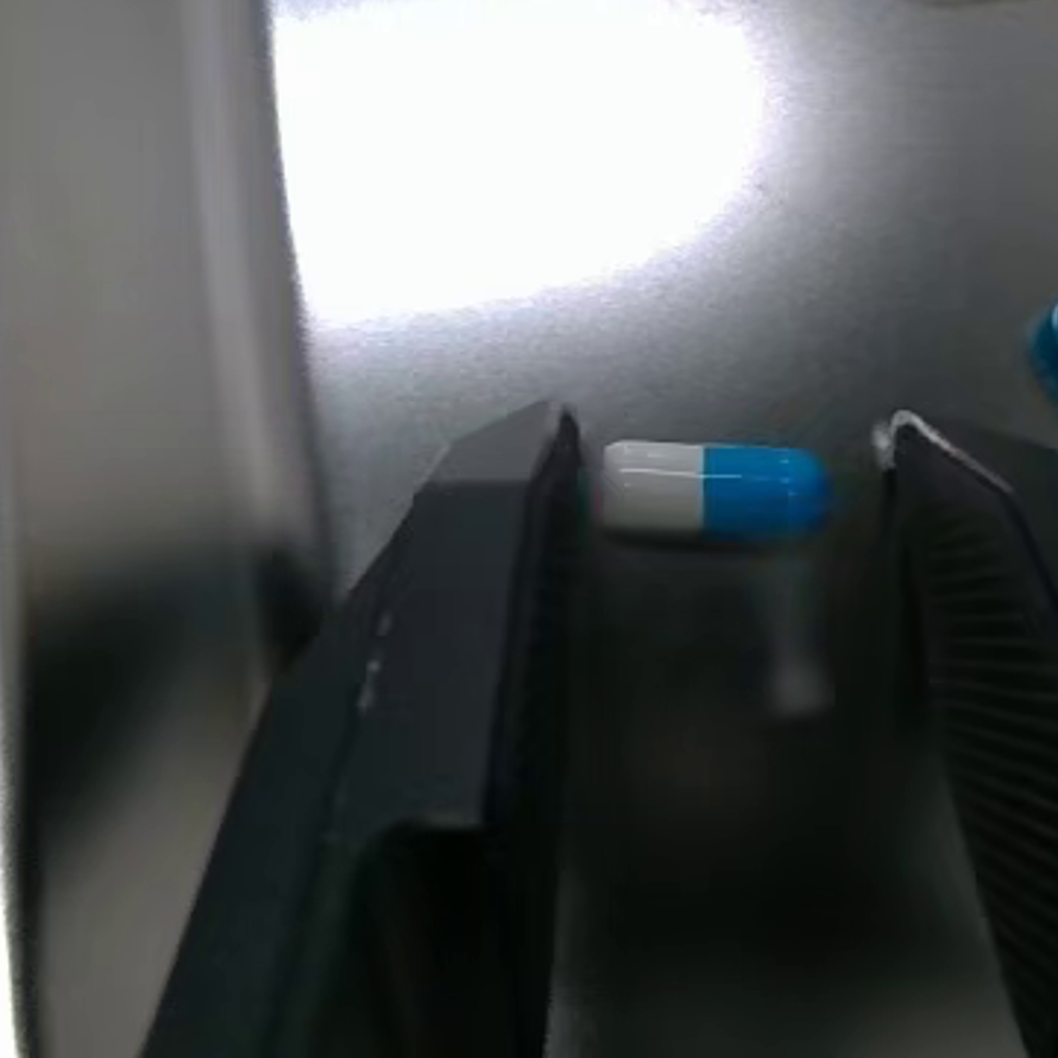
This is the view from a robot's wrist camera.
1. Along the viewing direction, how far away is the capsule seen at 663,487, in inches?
3.9 in
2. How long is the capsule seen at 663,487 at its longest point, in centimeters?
2.0 cm
